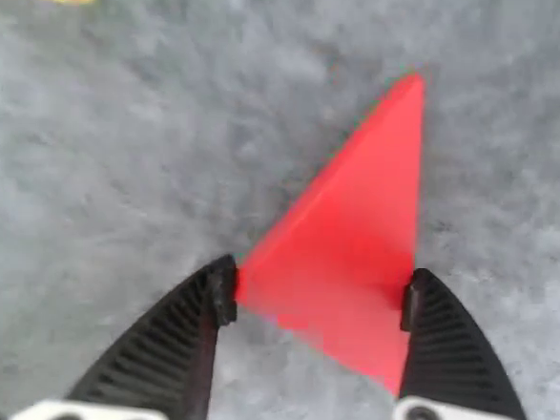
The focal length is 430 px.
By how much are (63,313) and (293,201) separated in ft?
0.267

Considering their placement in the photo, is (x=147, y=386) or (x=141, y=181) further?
(x=141, y=181)

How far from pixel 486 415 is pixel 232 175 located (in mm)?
78

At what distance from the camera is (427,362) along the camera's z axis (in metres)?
0.088

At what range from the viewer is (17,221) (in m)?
0.123

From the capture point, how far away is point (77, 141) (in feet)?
0.369

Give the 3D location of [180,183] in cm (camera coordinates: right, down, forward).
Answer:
(-2.7, -0.7, 11.7)

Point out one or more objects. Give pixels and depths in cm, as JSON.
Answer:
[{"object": "red triangle", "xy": [354, 265], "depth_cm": 11.6}]

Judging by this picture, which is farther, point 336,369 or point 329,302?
point 336,369

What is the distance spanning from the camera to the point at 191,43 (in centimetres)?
10.1

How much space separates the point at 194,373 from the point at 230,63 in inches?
2.75

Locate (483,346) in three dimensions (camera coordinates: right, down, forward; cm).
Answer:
(4.2, 2.8, 9.0)

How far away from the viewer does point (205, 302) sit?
0.105 metres

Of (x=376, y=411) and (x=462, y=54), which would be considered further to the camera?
(x=376, y=411)

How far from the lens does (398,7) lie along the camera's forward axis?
3.82 inches

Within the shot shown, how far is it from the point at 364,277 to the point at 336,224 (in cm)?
1.9

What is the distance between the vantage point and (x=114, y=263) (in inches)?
5.05

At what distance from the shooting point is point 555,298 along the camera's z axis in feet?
0.432
